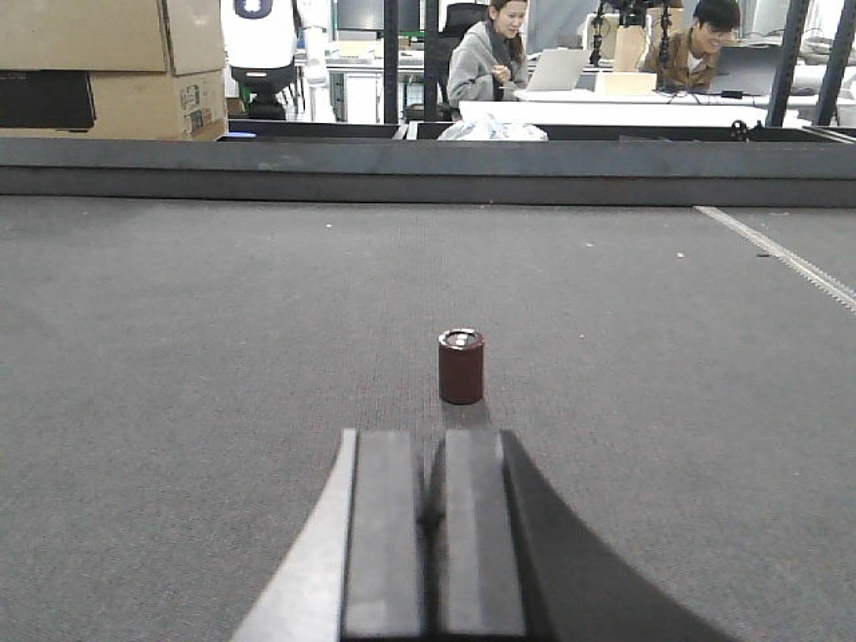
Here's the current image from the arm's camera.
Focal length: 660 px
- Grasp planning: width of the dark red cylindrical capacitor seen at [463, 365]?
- approximately 2.8 centimetres
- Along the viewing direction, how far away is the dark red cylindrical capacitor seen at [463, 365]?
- approximately 41.6 centimetres
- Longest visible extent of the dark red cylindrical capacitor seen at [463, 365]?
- approximately 4.8 centimetres
